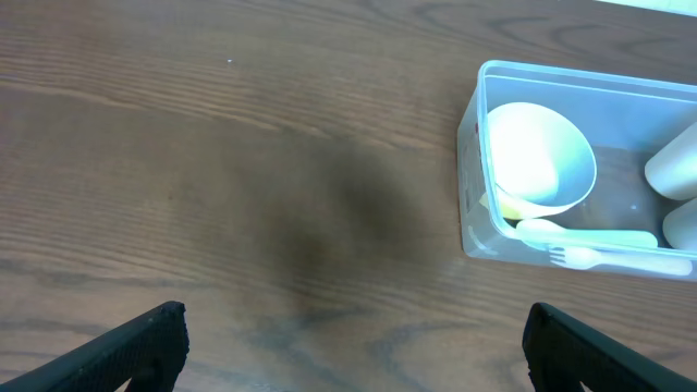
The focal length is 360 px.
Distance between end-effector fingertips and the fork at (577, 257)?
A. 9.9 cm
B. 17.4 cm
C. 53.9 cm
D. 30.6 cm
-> D
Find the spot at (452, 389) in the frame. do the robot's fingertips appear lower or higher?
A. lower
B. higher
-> B
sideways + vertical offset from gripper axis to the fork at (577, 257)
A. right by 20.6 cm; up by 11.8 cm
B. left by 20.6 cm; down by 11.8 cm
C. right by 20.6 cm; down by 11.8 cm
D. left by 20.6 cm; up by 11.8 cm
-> C
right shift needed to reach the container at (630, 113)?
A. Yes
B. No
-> A
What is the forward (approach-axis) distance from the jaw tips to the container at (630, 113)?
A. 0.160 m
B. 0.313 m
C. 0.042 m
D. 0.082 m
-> B
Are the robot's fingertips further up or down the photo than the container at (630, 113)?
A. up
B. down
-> B
